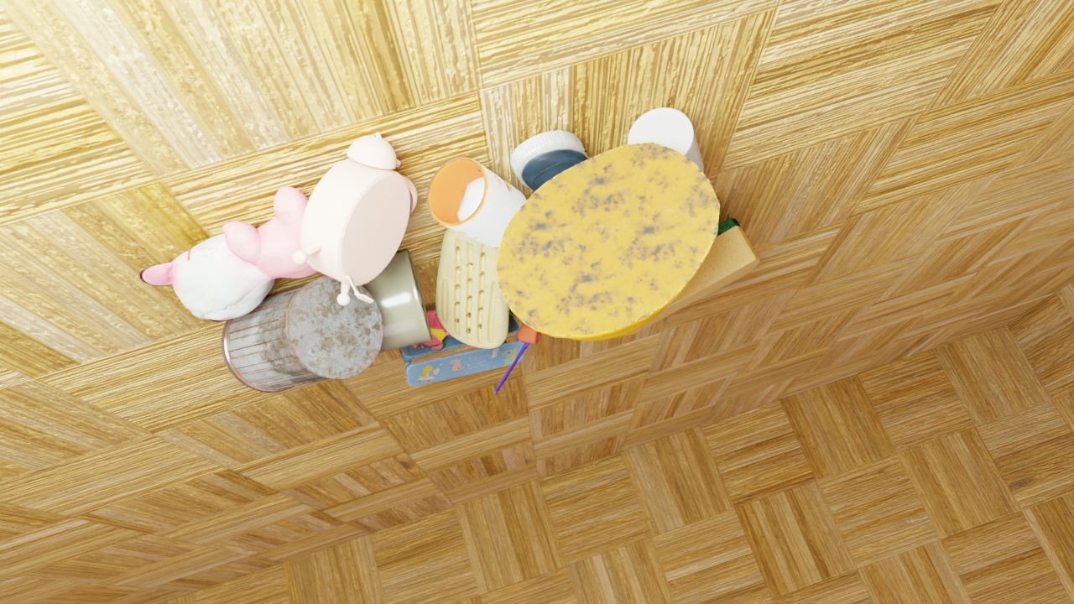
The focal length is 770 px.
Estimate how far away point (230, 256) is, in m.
0.834
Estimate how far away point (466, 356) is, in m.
1.290
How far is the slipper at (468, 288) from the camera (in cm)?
110.7
